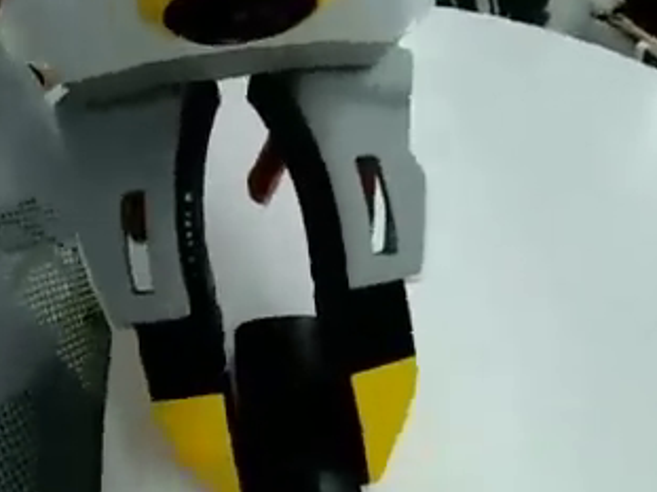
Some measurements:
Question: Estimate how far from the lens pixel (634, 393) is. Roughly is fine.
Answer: 0.18 meters

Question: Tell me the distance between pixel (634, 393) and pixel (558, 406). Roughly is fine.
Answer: 0.05 meters

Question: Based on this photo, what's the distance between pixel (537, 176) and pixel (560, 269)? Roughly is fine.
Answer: 0.09 meters

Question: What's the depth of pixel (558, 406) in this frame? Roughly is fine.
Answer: 0.17 meters

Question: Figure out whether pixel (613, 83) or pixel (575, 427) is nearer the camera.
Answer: pixel (575, 427)

